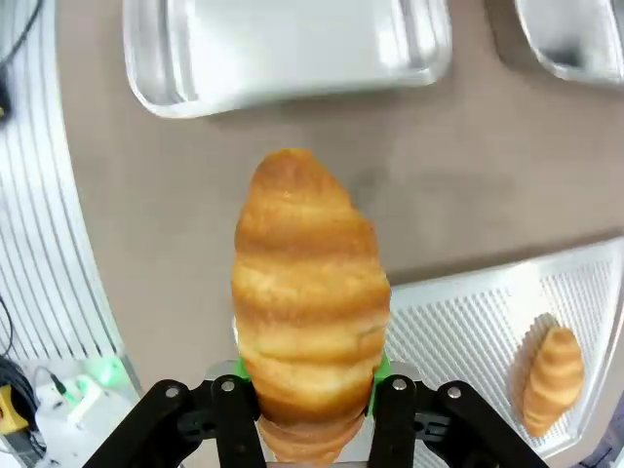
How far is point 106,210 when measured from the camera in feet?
0.799

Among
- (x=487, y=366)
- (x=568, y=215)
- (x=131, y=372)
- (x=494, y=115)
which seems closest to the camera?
(x=494, y=115)

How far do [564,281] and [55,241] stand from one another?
596 mm

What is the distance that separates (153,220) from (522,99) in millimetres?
304

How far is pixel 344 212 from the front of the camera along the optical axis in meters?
0.106

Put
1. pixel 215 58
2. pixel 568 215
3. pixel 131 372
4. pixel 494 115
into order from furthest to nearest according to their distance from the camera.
pixel 131 372
pixel 568 215
pixel 494 115
pixel 215 58

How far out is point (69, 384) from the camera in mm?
409

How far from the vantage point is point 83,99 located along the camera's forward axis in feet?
0.717

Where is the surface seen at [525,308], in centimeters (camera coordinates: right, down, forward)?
(19.5, 6.2, 28.1)

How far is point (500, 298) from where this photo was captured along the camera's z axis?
0.276 metres

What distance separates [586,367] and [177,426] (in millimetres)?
436

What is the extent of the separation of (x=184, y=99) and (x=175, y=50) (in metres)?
0.038

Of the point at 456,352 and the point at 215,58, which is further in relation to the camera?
the point at 456,352

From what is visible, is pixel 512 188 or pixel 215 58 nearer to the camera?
pixel 215 58

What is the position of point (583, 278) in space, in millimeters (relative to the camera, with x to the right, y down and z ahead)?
(268, 37, 276)

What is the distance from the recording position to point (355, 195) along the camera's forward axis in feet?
0.818

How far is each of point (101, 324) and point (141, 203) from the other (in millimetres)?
279

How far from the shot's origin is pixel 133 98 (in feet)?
0.729

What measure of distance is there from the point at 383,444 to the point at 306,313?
42mm

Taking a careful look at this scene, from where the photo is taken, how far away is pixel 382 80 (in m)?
0.173

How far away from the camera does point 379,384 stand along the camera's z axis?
10.7 cm

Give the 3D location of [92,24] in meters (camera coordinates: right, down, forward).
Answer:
(-0.175, -0.171, 0.202)

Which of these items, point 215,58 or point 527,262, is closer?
point 215,58
